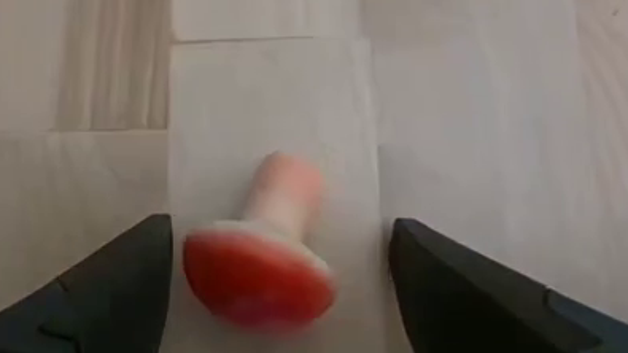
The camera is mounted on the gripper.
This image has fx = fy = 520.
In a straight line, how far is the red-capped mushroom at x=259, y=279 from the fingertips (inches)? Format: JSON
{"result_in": 0.9}
